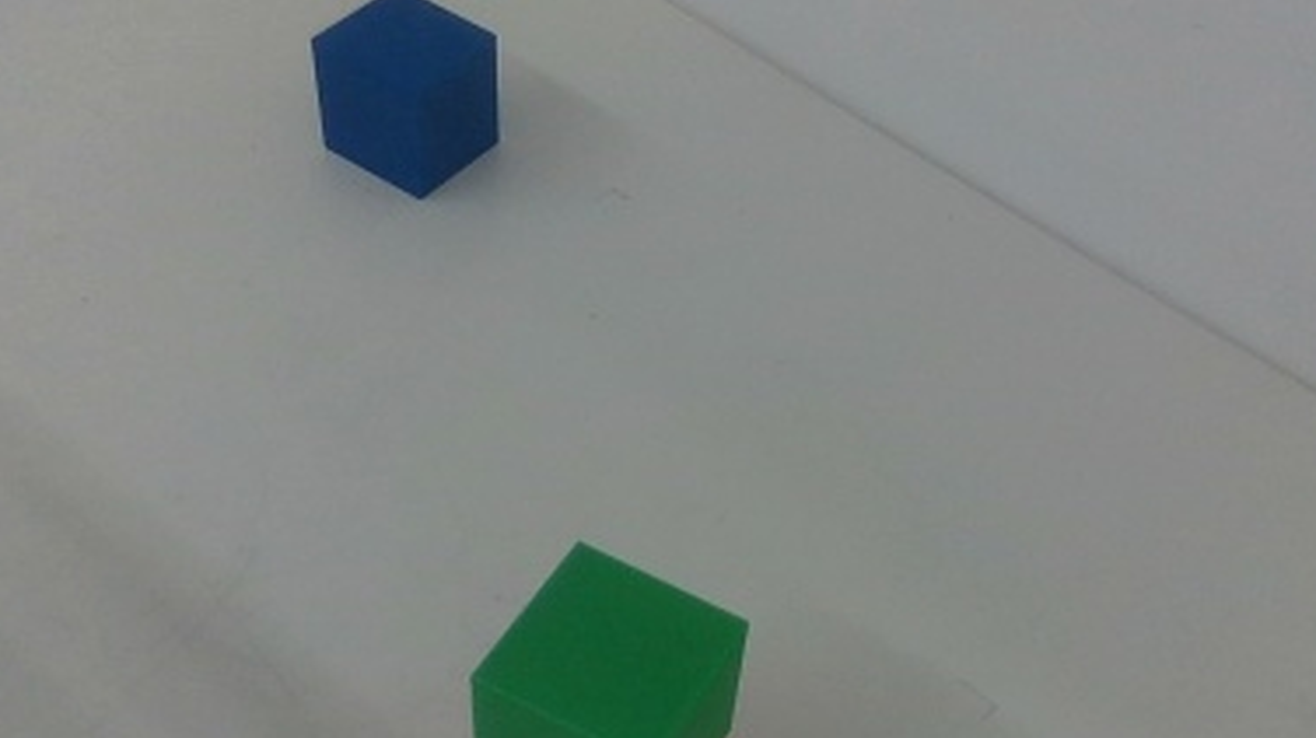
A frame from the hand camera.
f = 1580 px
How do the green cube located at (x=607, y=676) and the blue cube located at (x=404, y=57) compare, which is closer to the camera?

the green cube

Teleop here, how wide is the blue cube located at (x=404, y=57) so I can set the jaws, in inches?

about 3.1 in

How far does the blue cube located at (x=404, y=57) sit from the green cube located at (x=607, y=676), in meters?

about 0.321 m

